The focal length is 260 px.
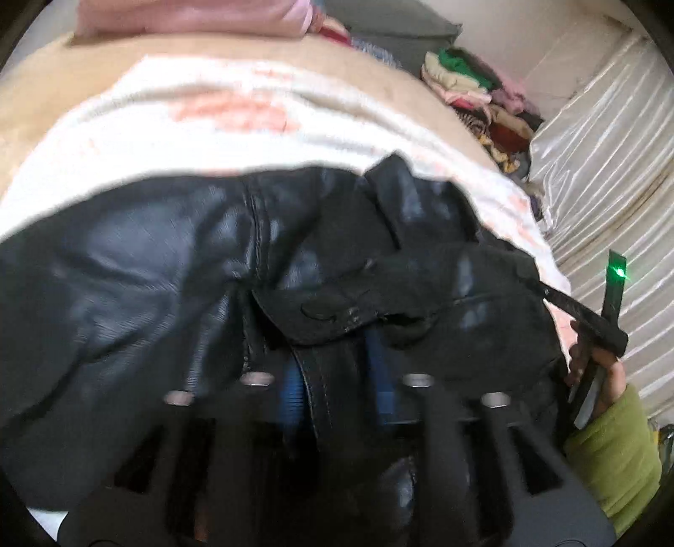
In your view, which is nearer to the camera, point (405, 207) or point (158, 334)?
point (158, 334)

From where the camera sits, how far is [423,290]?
17.2cm

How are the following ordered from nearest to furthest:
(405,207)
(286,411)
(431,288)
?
(286,411)
(431,288)
(405,207)

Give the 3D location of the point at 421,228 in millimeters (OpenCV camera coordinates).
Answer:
(80, -43, 234)

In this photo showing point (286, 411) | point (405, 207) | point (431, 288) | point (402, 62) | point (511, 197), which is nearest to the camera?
point (286, 411)

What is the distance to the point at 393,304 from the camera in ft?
0.477

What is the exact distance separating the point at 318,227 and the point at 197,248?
8.7 cm

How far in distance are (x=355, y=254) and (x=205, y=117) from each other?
0.207 meters

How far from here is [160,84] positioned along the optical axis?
18.0 cm

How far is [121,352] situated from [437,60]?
2.046 meters

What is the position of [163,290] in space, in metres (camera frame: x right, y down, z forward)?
(-0.081, 0.008, 0.102)

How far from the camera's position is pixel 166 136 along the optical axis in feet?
0.570

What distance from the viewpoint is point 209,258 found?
117 millimetres

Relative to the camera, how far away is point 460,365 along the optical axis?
7.08 inches

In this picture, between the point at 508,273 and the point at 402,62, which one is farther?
the point at 402,62

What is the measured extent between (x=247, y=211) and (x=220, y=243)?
26 mm

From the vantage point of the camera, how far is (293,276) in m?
0.150

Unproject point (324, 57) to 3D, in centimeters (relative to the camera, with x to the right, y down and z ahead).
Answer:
(-4.0, -69.1, 61.6)

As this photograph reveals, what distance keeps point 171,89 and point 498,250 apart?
42.2cm

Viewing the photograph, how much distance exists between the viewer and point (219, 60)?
0.948 feet

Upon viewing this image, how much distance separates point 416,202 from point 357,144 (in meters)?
0.120

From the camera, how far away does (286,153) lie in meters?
0.235
